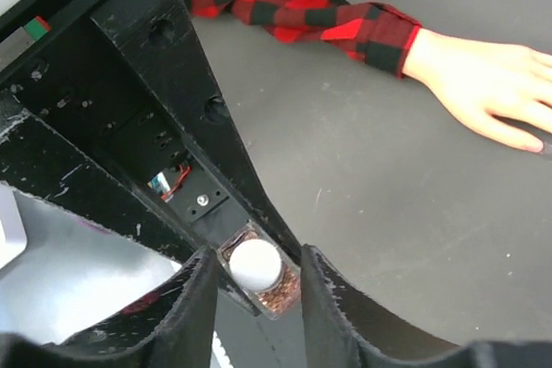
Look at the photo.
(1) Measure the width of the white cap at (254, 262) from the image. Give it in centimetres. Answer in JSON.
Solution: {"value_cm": 1.5}
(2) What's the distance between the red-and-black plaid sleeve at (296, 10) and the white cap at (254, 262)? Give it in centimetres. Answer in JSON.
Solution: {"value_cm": 41.0}
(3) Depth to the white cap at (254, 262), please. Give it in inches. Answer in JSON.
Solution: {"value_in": 5.0}
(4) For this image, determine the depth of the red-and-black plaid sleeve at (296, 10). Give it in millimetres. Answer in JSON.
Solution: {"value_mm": 469}
